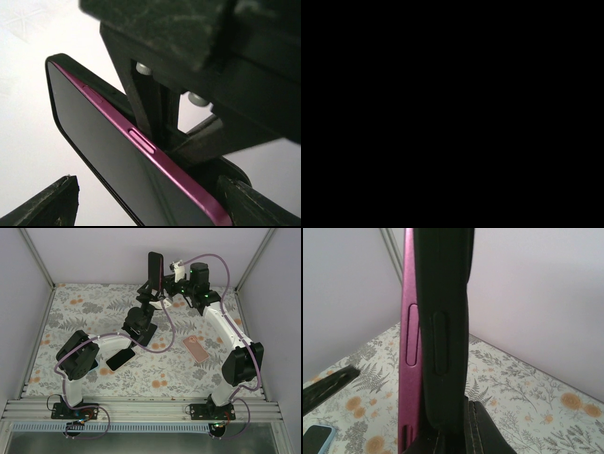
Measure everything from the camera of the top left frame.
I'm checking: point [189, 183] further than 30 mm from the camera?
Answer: yes
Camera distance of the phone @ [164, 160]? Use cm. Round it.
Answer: 9 cm
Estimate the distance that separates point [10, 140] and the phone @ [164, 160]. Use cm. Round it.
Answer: 45 cm
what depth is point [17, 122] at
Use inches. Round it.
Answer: 17 in
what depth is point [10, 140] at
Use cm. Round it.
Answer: 42 cm
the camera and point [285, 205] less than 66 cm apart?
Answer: yes
